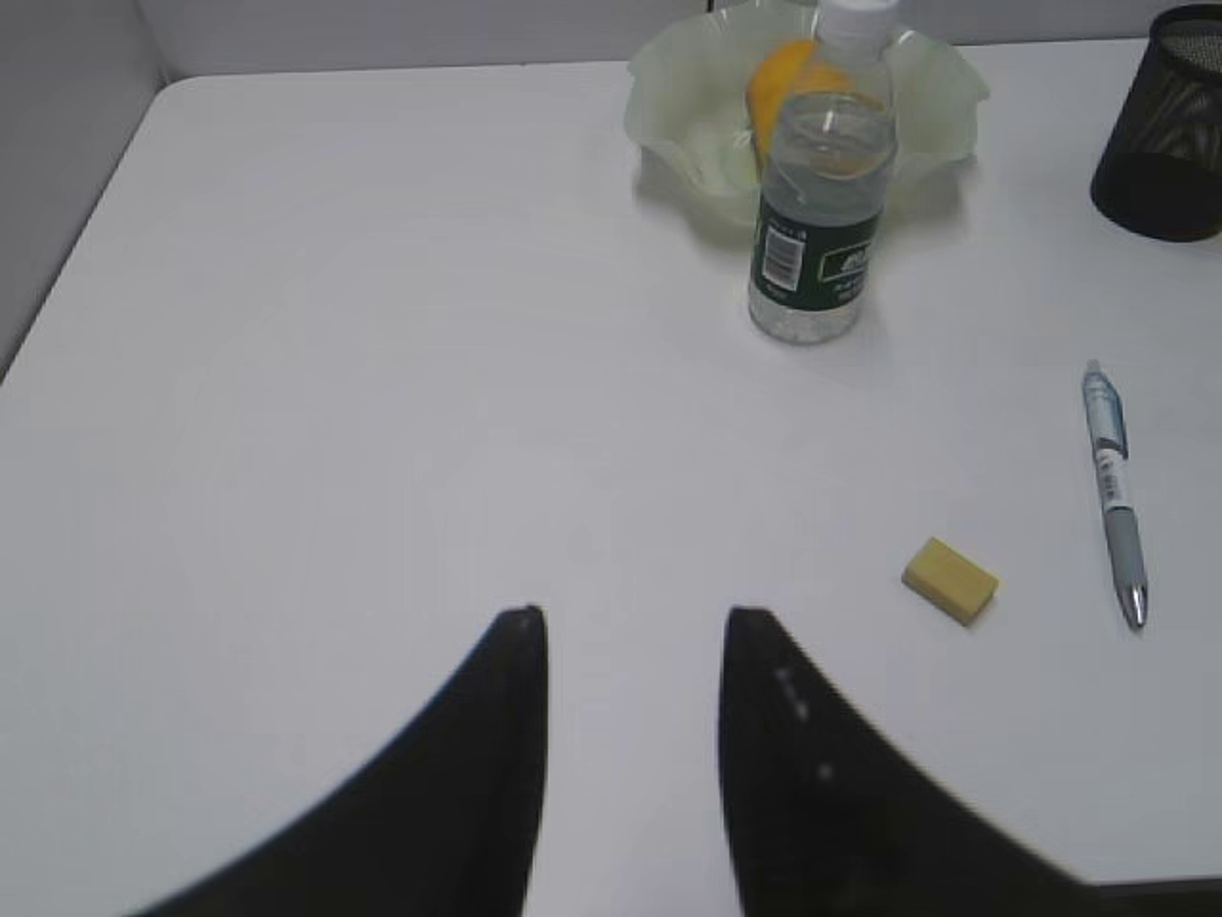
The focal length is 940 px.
How far off is the eraser from whoever took this picture (cm)? -> 38.5 centimetres
With the gripper opened to 1.3 centimetres, will the eraser fit between the fingers? Return a boolean. -> False
How far does the eraser near (949, 579) sit from the blue pen near (1117, 497) (cm)? -> 9.2 centimetres
Find the depth of the blue pen. In cm, please. -> 41.2 centimetres
